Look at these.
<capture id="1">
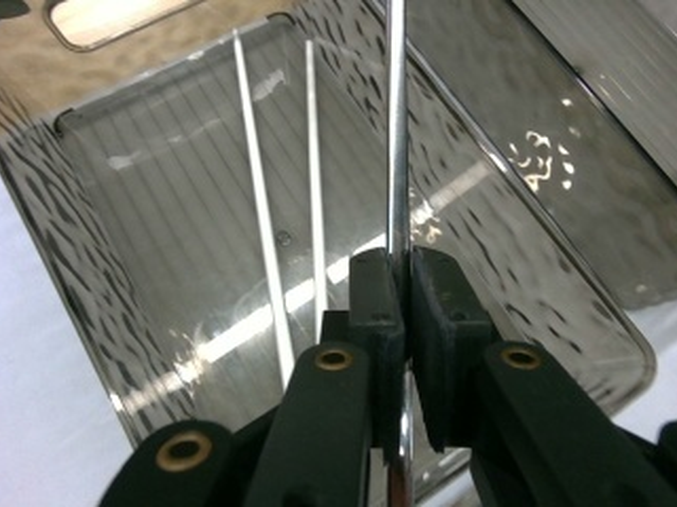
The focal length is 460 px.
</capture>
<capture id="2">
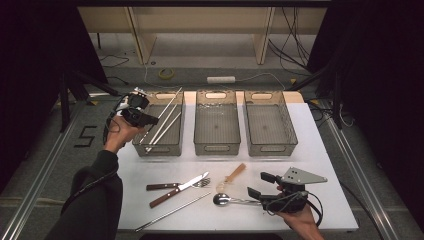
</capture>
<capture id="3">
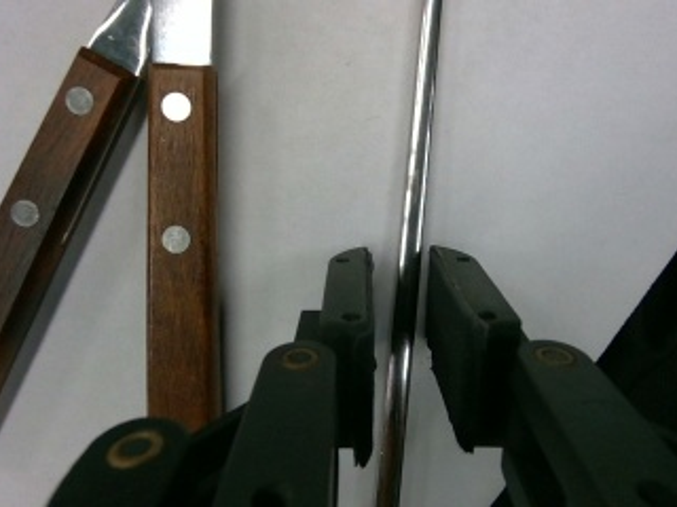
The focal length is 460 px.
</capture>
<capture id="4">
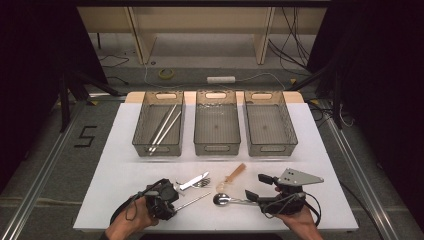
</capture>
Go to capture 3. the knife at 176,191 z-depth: 0.10 m
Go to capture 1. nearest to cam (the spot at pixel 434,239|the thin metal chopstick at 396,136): The thin metal chopstick at 396,136
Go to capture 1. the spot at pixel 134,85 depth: 0.26 m
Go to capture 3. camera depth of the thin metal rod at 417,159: 0.11 m
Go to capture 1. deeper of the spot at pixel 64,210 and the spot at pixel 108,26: The spot at pixel 108,26
